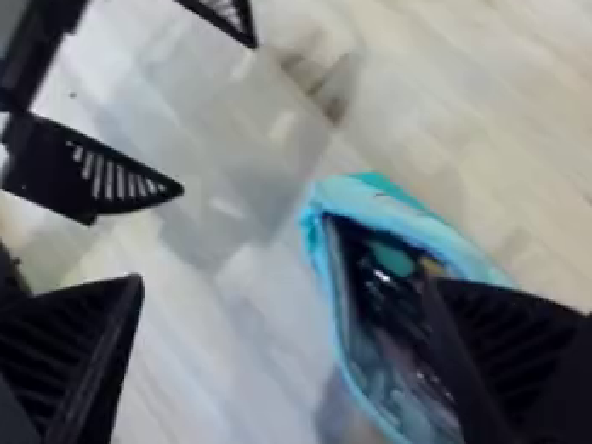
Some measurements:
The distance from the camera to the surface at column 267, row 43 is 517 millimeters.
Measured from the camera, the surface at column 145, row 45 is 552 millimeters away.
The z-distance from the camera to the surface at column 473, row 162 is 449 millimeters.
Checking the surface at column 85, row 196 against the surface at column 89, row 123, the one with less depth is the surface at column 85, row 196.
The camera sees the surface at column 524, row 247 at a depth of 427 millimeters.
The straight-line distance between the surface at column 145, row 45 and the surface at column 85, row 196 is 259 millimeters.
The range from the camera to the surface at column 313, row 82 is 498 millimeters.
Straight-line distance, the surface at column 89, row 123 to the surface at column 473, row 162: 330 millimeters.
